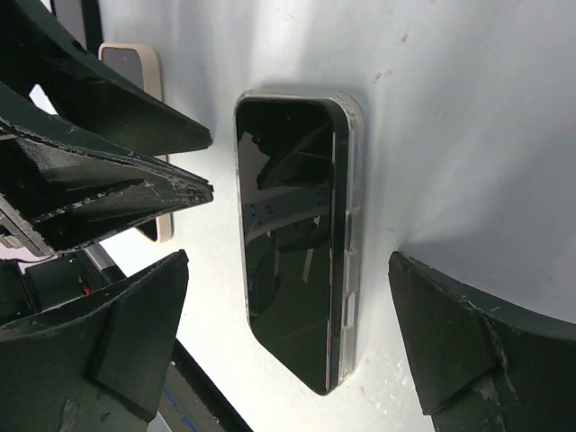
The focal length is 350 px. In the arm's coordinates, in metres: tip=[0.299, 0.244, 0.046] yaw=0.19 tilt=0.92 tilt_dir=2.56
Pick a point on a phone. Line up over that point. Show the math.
Phone: pixel (288, 261)
Going straight down, the gripper lands at: (310, 248)
Error right in the picture ≈ -0.014 m
Error up in the picture ≈ -0.010 m
Picture right, in the arm's axes = (cos(yaw), sin(yaw)) = (cos(0.19), sin(0.19)) = (0.982, 0.189)
Picture up, in the arm's axes = (-sin(yaw), cos(yaw)) = (-0.189, 0.982)
Move = error right × picture right + error up × picture up = -0.014 × (0.982, 0.189) + (-0.010) × (-0.189, 0.982) = (-0.012, -0.012) m
New position = tip + move = (0.299, 0.244) + (-0.012, -0.012) = (0.287, 0.232) m
Length of the move = √((-0.012)² + (-0.012)²) = 0.017 m
Already lined up (within 0.02 m)? 0.017 < 0.02, so yes
